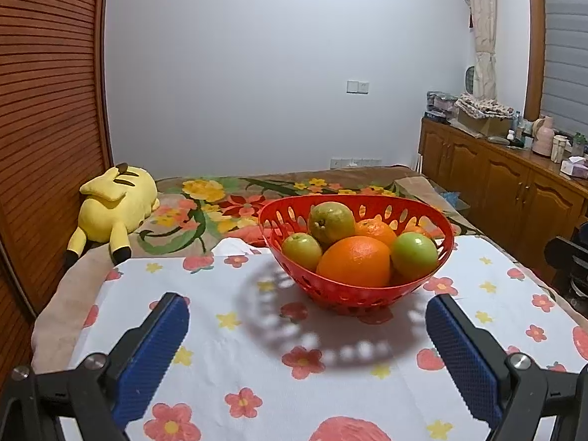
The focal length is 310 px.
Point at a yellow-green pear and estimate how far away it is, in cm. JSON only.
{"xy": [330, 223], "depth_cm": 36.6}
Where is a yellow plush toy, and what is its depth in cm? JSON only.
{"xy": [117, 206], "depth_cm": 85.4}
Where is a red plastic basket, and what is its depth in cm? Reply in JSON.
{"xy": [340, 300], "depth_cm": 31.3}
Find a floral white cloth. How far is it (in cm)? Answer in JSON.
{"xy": [261, 403], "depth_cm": 24.9}
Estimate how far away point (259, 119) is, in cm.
211.3
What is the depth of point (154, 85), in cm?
182.8
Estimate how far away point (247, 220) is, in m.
1.156
